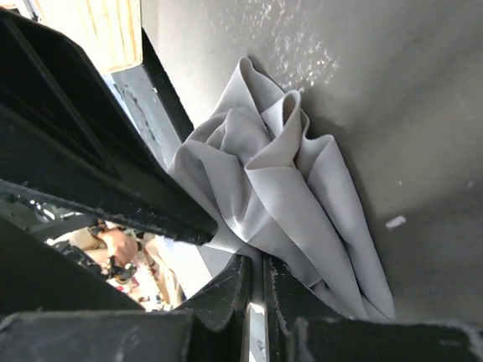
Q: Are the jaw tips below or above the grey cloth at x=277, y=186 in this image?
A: below
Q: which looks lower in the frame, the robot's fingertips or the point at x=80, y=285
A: the point at x=80, y=285
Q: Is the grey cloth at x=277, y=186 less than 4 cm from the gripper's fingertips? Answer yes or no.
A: no
